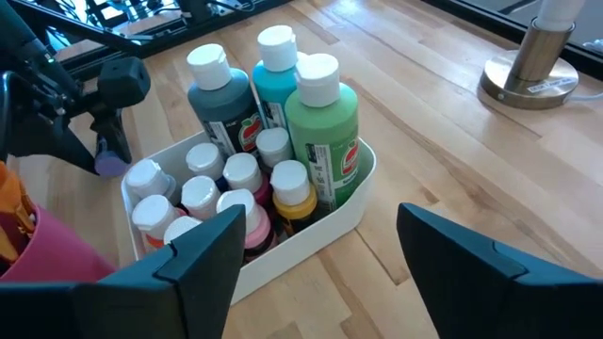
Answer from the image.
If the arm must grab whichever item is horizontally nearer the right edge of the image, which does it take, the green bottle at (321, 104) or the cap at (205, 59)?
the green bottle
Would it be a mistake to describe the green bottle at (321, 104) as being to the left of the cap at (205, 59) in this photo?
yes
